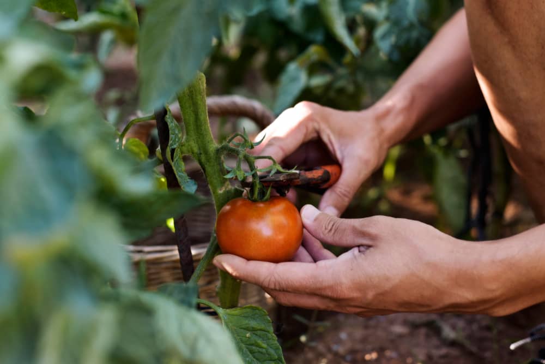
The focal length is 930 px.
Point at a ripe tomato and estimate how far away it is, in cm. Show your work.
Position in the image: (259, 229)
Edges: (216, 226), (302, 232)
Apparent size = √((302 - 216)² + (232 - 226)²) = 86 px
Actual size ≈ 7.0 cm
Distance from the camera = focal length × actual size / apparent size = 930 × 7.0 / 86 = 75.7 cm
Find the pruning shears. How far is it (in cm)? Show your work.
Position in the image: (302, 179)
Edges: (243, 184), (340, 175)
Apparent size = √((340 - 243)² + (184 - 175)²) = 97 px
Actual size ≈ 8.7 cm
Distance from the camera = focal length × actual size / apparent size = 930 × 8.7 / 97 = 83.4 cm
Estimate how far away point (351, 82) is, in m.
1.221
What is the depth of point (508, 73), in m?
0.862
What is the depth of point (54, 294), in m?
0.457
